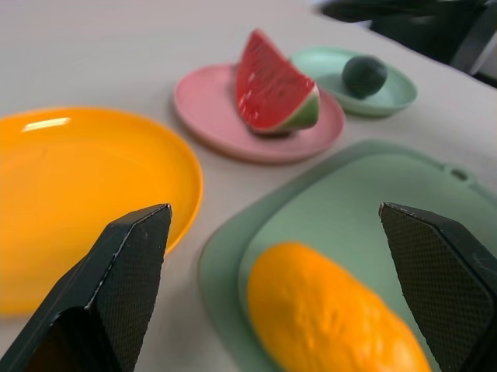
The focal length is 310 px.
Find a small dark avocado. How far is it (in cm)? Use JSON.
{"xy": [365, 73], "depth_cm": 41.2}
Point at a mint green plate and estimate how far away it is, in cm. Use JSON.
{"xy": [399, 97], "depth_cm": 44.5}
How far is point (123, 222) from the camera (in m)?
0.076
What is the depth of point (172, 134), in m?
0.280
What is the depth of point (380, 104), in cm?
42.9
